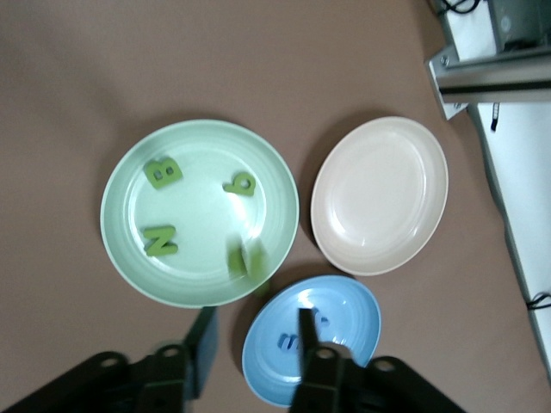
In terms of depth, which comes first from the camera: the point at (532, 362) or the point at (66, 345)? point at (66, 345)
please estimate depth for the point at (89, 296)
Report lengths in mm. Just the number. 344
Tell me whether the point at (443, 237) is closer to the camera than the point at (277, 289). No.
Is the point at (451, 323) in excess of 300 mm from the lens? Yes.
